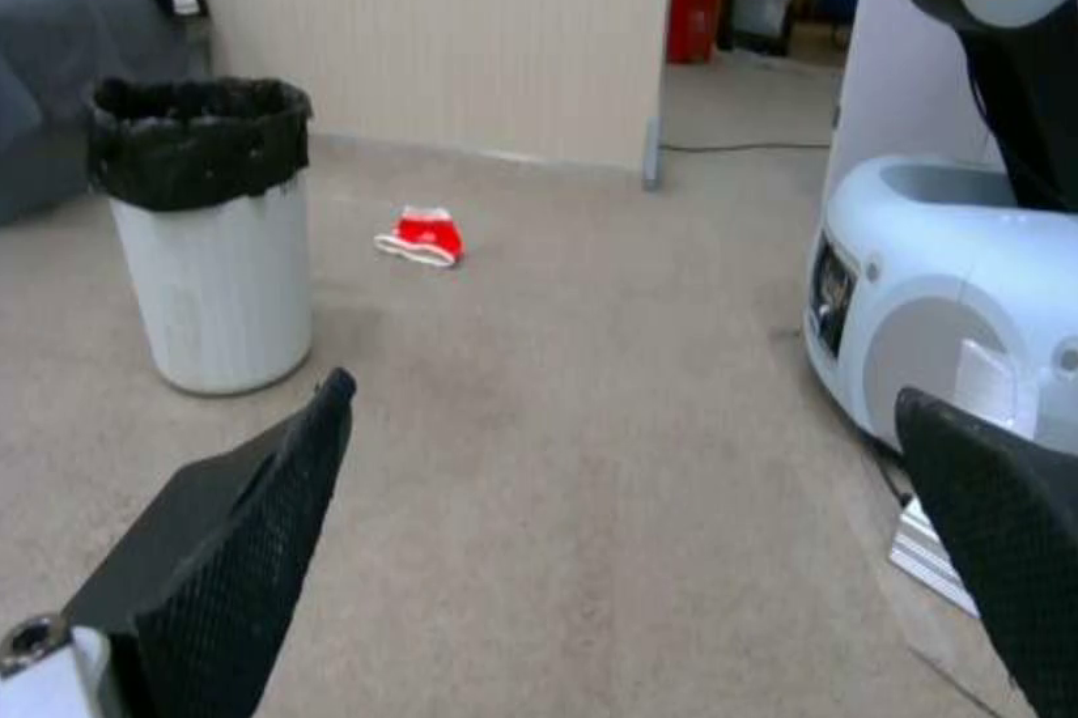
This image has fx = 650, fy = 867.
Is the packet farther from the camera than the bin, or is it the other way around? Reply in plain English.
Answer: Of the packet and the bin, the one with the larger depth is the packet.
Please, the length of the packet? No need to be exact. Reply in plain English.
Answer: The span of the packet along its longest direction is 13 cm.
